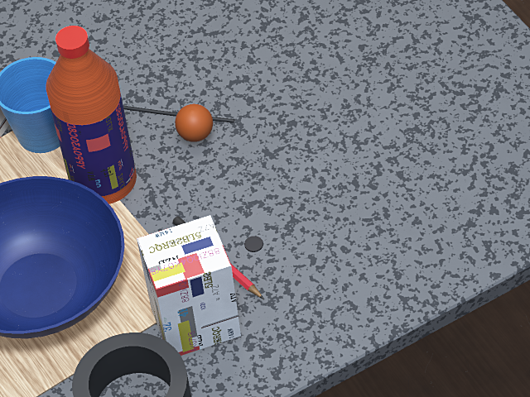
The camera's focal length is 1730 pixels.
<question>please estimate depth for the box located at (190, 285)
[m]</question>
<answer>1.57m</answer>
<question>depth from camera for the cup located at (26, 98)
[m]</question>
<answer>1.82m</answer>
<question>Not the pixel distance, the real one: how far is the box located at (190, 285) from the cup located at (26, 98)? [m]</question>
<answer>0.36m</answer>
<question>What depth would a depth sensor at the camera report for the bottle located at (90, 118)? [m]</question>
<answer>1.66m</answer>
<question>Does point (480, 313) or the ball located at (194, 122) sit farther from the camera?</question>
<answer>point (480, 313)</answer>
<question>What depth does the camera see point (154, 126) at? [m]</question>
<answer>1.83m</answer>
